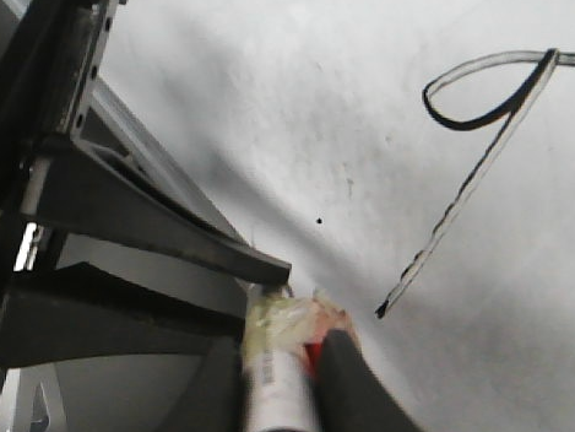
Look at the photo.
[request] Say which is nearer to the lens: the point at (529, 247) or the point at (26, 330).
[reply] The point at (26, 330).
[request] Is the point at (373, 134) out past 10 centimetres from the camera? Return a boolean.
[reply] True
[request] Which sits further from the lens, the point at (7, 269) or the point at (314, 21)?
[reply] The point at (314, 21).
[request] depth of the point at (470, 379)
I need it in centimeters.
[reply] 21.6 centimetres.
